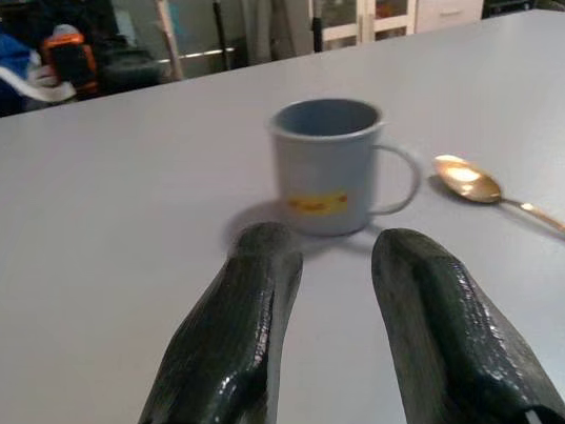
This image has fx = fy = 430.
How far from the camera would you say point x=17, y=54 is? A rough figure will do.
79 centimeters
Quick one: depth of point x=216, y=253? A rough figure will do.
30 centimeters
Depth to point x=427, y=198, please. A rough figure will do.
34 centimeters
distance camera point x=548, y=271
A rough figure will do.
26 centimeters
